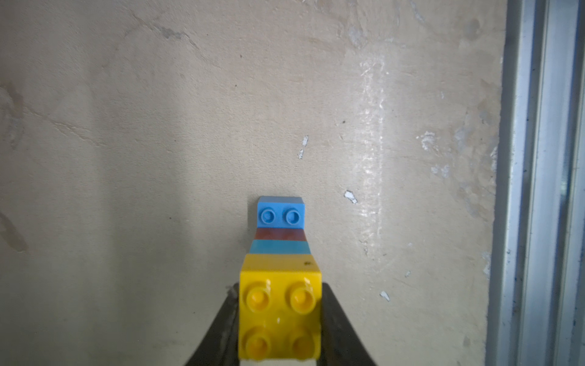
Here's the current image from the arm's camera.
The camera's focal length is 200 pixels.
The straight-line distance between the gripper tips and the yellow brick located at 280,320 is 2.2cm.
